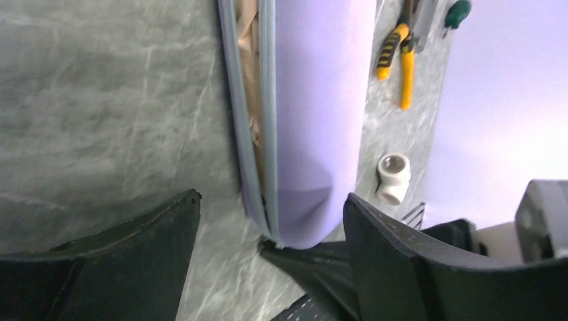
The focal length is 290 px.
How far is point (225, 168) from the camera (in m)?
0.166
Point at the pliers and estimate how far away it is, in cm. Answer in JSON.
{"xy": [401, 33], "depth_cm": 31.9}
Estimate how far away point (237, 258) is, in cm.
18.9
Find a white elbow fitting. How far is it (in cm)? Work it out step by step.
Pixel: (393, 166)
Edges: (393, 153), (393, 205)
Size in pixels = 205 − 153 = 52 px
Real size ≈ 7.1 cm
Depth = focal length × real size / size in pixels = 290 × 7.1 / 52 = 39.6 cm
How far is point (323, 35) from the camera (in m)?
0.122
